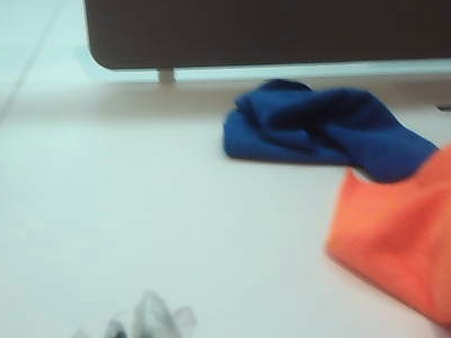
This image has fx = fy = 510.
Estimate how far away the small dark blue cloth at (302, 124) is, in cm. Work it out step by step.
Physical span ≈ 20.3 cm
Edges: (228, 113), (435, 146)
Span in pixels = √((435 - 228)² + (146 - 113)²) = 210 px
Depth = focal length × physical span / span in pixels = 510 × 20.3 / 210 = 49.3 cm
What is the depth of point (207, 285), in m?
0.348
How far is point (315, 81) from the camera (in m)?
0.710
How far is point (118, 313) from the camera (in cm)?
32.6
